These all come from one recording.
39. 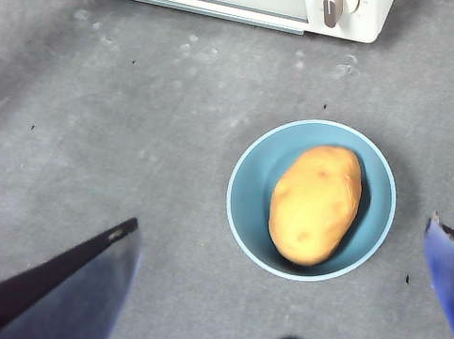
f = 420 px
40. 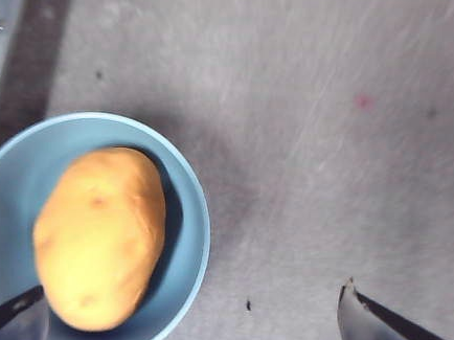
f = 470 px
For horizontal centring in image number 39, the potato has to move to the left.
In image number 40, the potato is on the left.
